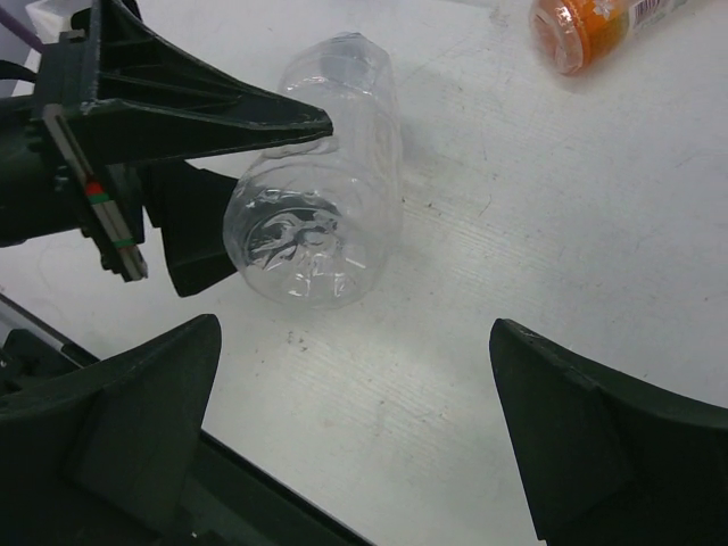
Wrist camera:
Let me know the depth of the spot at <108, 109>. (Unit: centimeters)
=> about 13.8 centimeters
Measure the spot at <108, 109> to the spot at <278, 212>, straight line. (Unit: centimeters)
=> about 6.1 centimeters
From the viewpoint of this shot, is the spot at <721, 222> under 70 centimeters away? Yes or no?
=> yes
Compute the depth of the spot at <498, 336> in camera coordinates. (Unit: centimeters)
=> about 14.2 centimeters
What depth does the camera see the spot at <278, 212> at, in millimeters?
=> about 162 millimeters
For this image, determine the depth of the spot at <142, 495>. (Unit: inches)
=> about 3.8 inches
